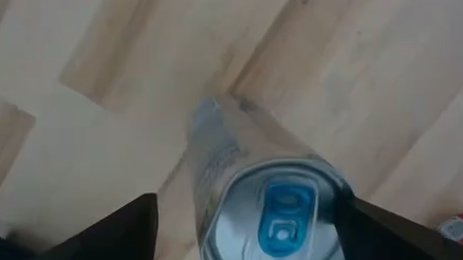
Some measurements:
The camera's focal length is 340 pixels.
Operator: Is the can at (269, 189) less than 2 cm from the gripper's fingertips? Yes or no?
Robot: yes
